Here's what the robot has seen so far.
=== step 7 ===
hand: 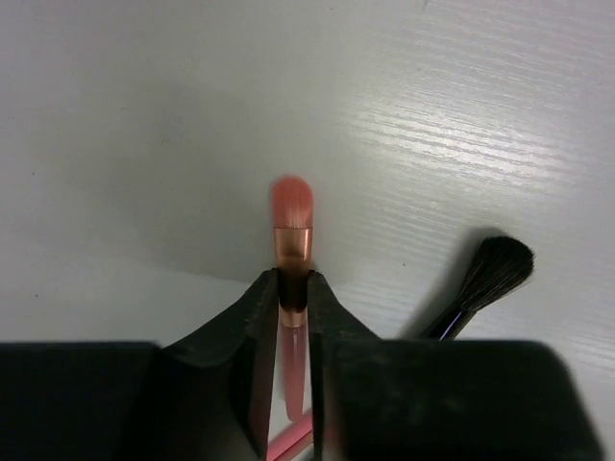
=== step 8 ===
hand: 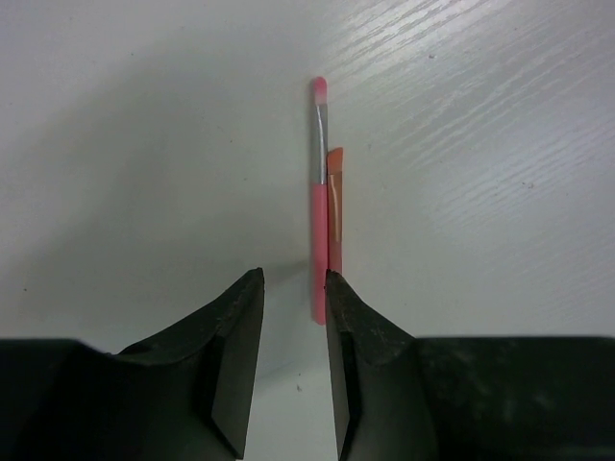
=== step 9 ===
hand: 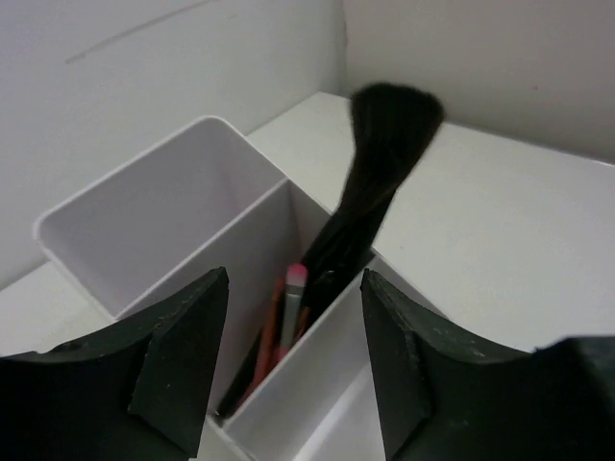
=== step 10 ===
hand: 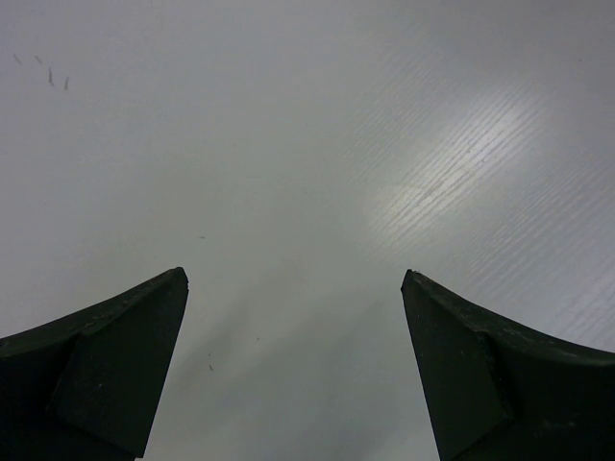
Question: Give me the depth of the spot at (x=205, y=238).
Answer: Approximately 0.277 m

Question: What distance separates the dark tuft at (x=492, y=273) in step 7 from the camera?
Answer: Approximately 0.138 m

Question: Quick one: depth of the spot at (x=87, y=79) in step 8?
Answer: Approximately 0.134 m

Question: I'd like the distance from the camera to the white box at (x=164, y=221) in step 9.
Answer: Approximately 0.186 m

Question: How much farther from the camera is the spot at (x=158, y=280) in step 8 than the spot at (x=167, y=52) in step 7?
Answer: 0.044 m

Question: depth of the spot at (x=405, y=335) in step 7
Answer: Approximately 0.160 m

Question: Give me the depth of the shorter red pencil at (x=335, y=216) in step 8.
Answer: Approximately 0.157 m

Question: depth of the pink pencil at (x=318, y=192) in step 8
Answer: Approximately 0.152 m

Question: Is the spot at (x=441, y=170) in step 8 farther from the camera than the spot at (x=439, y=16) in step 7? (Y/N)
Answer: Y

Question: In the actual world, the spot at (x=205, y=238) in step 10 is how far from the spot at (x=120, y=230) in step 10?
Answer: Approximately 0.071 m

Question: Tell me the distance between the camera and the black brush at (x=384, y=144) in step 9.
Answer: Approximately 0.152 m

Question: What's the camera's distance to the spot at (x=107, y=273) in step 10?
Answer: Approximately 0.288 m

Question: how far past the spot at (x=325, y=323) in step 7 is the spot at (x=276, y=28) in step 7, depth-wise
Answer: Approximately 0.028 m

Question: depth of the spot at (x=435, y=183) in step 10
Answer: Approximately 0.252 m

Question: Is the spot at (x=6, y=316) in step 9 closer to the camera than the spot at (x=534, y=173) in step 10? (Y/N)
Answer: N

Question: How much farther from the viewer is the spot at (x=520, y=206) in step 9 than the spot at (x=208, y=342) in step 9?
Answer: Approximately 0.198 m

